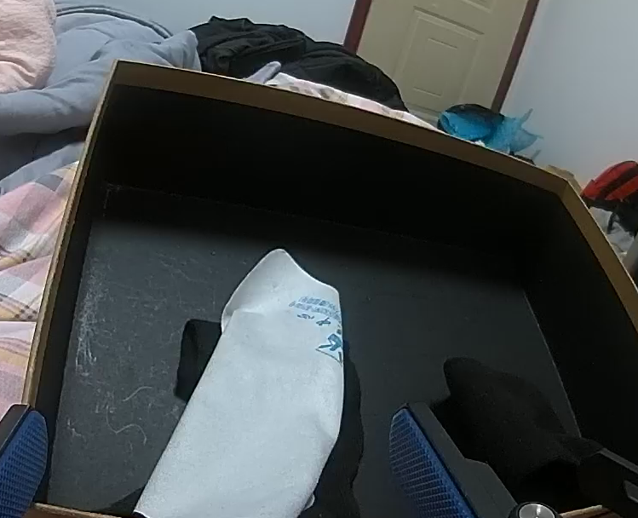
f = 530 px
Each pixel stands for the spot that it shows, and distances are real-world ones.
Query: What distance is there between point [163, 399] and point [510, 27]? Round it.
Result: 2.6 m.
Query: If I drew a straight line from point [571, 25] to point [51, 161], how long would it be? Round it.
Result: 2.4 m.
Query: Verify: point [16, 25] has smaller depth from the camera than point [571, 25]. Answer yes or no.
Result: Yes.
Query: depth check: point [525, 90] vs point [51, 161], which is farther
Result: Point [525, 90].
Query: Tell me the distance from the viewpoint to point [460, 93]. Round it.
Result: 2.5 m.
